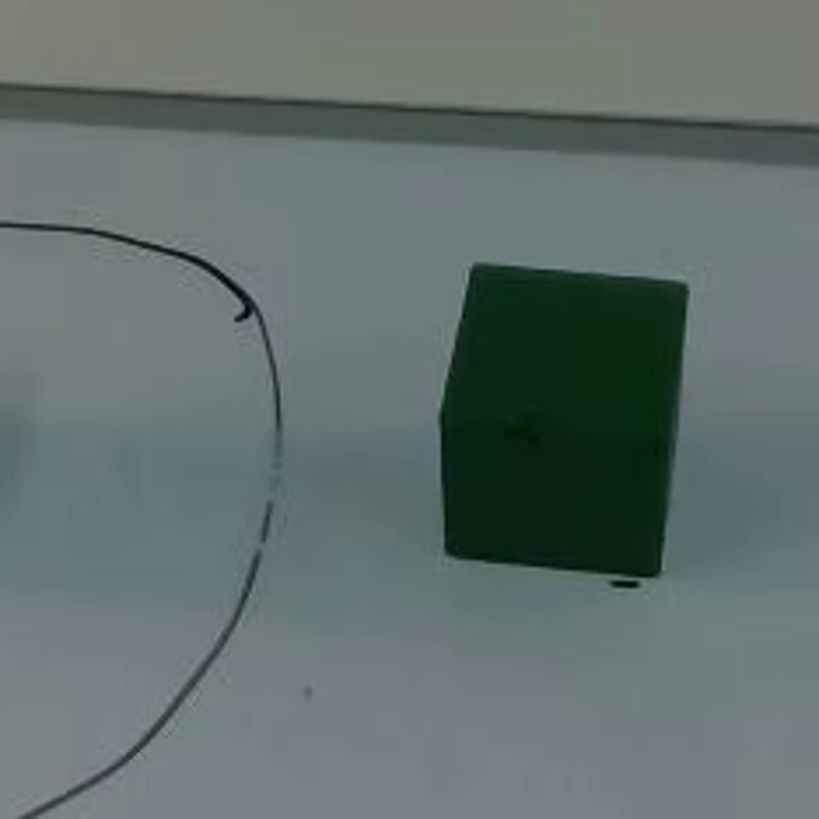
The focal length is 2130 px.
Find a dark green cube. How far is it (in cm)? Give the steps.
Pixel: (561, 397)
Edges: (546, 563), (572, 274)
Span in pixels = sqrt((572 - 546)^2 + (563 - 274)^2) = 290 px
Actual span ≈ 6.5 cm
Depth = focal length * actual span / span in pixels = 2130 * 6.5 / 290 = 47.7 cm
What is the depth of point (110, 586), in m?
0.496
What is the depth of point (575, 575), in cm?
48.7
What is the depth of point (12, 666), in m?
0.482
